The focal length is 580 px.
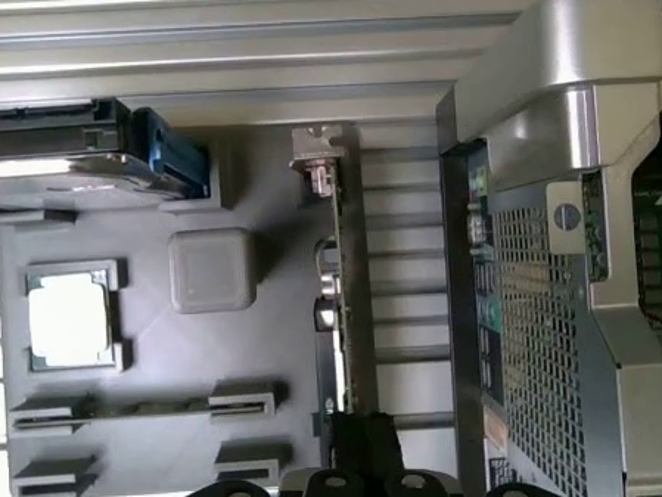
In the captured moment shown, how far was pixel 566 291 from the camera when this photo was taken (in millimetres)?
213

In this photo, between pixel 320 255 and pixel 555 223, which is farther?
pixel 320 255

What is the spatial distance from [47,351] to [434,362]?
0.730ft

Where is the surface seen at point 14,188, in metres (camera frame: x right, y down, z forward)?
(-0.124, -0.024, 0.221)

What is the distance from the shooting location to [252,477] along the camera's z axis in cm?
32.4

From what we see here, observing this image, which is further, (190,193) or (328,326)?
(190,193)

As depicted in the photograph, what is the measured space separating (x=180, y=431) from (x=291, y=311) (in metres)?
0.095

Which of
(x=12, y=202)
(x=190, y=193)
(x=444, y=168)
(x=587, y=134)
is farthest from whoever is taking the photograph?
(x=444, y=168)

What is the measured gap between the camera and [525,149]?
23.6cm

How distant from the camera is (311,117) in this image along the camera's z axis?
1.135ft

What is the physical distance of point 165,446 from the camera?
342 mm

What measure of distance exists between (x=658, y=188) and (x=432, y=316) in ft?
0.486

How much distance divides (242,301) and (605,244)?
0.124 meters

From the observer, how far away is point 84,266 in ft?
1.076

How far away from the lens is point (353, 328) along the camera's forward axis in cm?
34.0

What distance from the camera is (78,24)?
1.124 feet

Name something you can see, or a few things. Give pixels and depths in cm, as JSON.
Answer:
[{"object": "cpu chip", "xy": [72, 319], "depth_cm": 32.5}]

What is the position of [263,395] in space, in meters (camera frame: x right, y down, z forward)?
(-0.037, 0.080, 0.320)
